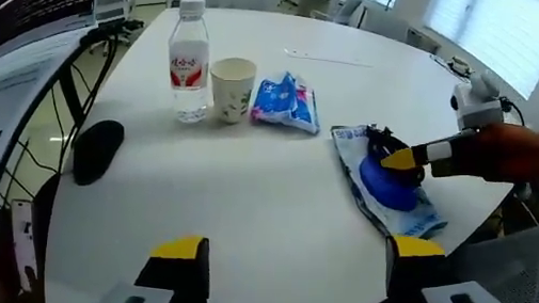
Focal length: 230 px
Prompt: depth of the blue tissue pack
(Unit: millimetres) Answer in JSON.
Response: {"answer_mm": 381}

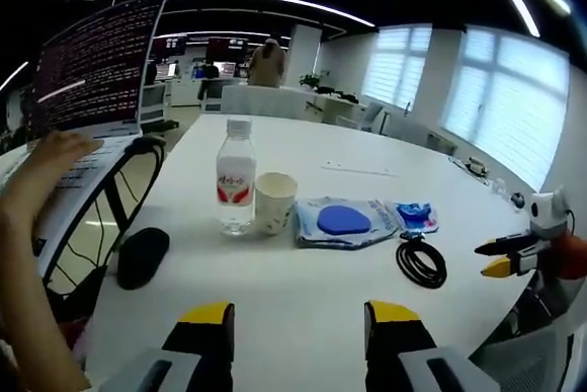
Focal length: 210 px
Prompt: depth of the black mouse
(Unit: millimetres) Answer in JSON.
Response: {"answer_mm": 219}

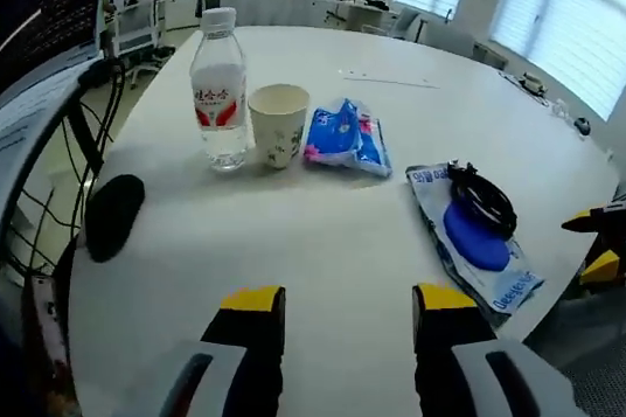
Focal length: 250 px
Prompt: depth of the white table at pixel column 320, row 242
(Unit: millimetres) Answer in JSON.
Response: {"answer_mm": 224}

